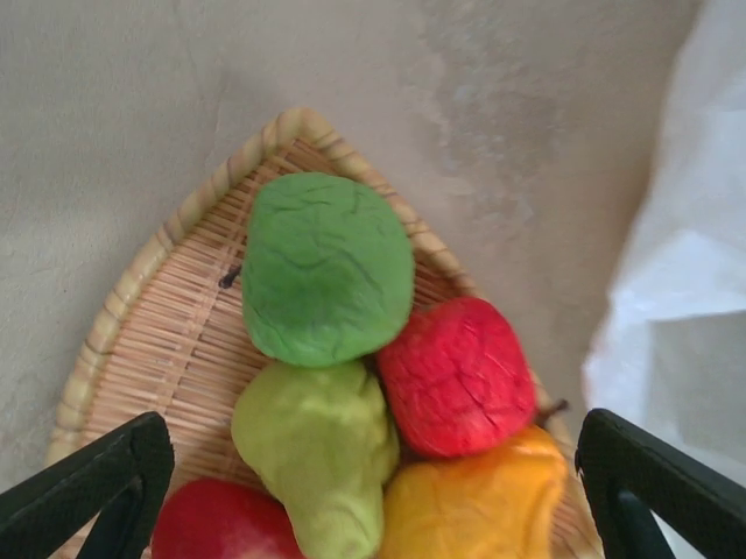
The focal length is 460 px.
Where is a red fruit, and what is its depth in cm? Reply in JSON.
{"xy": [455, 369], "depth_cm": 15.9}
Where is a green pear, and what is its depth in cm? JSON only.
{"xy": [315, 430], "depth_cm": 15.8}
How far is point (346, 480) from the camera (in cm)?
14.7
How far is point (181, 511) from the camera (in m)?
0.171
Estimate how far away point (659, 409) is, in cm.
27.4
